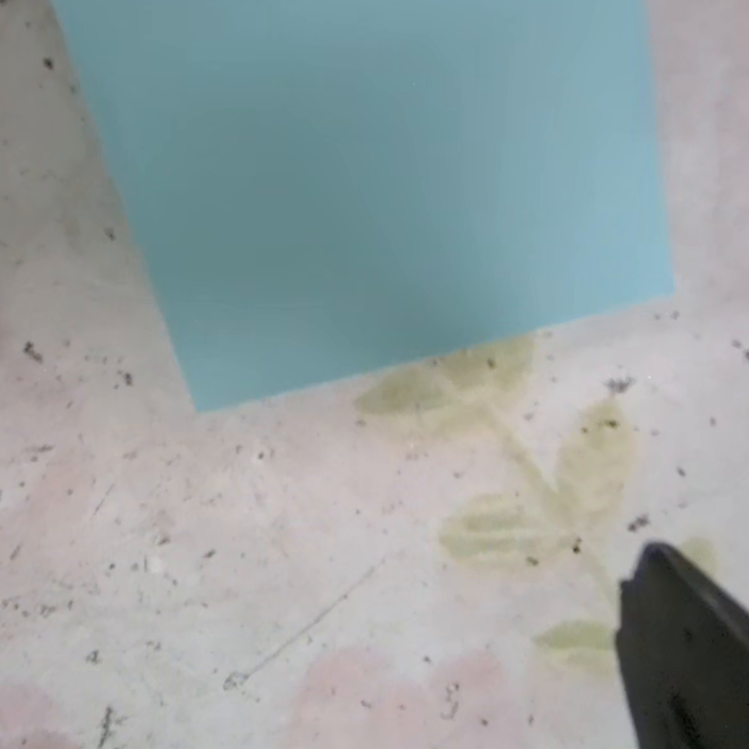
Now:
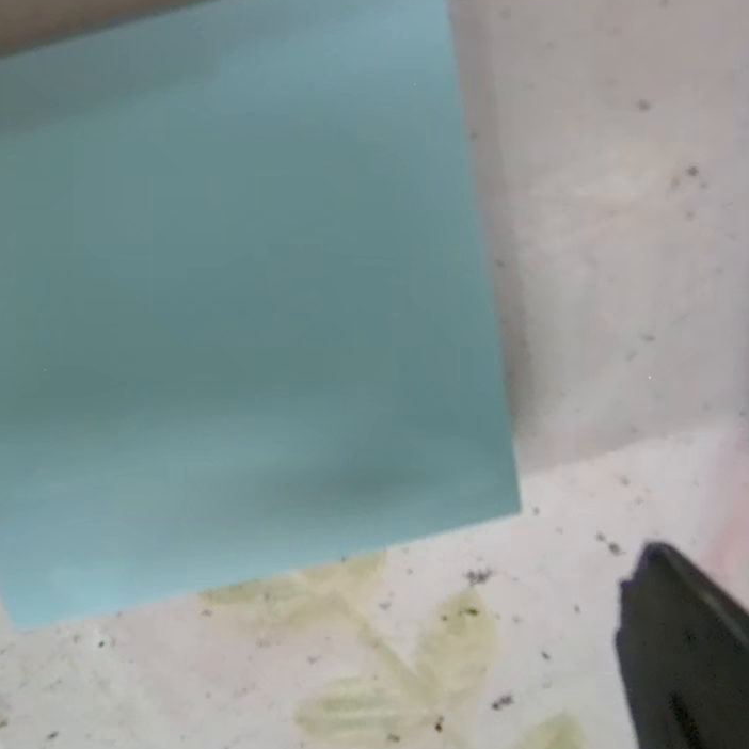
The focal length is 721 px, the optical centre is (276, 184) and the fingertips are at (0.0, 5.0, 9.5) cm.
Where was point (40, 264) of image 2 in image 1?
[245, 38]
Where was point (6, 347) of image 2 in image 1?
[209, 123]
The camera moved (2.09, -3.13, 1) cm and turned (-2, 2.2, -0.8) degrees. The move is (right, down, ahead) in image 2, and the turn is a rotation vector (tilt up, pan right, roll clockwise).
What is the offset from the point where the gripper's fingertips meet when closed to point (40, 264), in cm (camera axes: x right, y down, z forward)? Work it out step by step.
In image 1: (245, 38)
Lens distortion: small
Without the rotation = (245, 38) rotated by (2, -2.2, 0.8) degrees = (219, 11)
Shift in y = 11 − 264 = -253 px
Pixels from centre = 11 − 184 = -173 px
Depth = (focal length × move down − pixels from centre × move ahead) / shift = (721 × (-3.13) − (-173) × 1) / (-253) = (-2256.73 − (-173)) / (-253) = -2083.73 / (-253) = 8.2 cm
Right of the camera = (x − centre x) × depth / focal length = (40 − 276) × 8.2 / 721 = -2.7 cm
Down from the camera = (y − centre y) × depth / focal length = (264 − 184) × 8.2 / 721 = 0.9 cm
From the fingertips = (right, down, depth) − fingertips = (-2.7, 0.9, 8.2) − (0.0, 5.0, 9.5) = (-2.7, -4.1, -1.3) cm
Would the fingertips close on that exact spot? no
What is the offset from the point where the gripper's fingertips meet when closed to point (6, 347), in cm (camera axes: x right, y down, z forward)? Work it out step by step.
In image 1: (209, 123)
Lens distortion: small
Without the rotation = (209, 123) rotated by (2, -2.2, 0.8) degrees = (182, 96)
Shift in y = 96 − 347 = -251 px
Pixels from centre = 96 − 184 = -88 px
Depth = (focal length × move down − pixels from centre × move ahead) / shift = (721 × (-3.13) − (-88) × 1) / (-251) = (-2256.73 − (-88)) / (-251) = -2168.73 / (-251) = 8.6 cm
Right of the camera ≈ -3.2 cm
Down from the camera ≈ 1.8 cm
From the fingertips = (right, down, depth) − fingertips = (-3.2, 1.8, 8.6) − (0.0, 5.0, 9.5) = (-3.2, -3.2, -0.9) cm
Would the fingertips close on that exact spot? no
